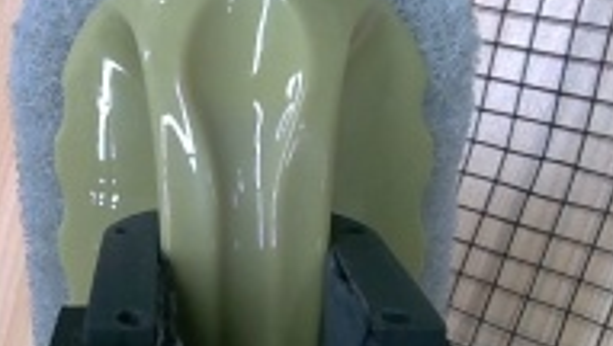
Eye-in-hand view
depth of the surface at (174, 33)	4 inches
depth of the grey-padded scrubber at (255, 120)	4 inches
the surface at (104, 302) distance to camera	3 inches
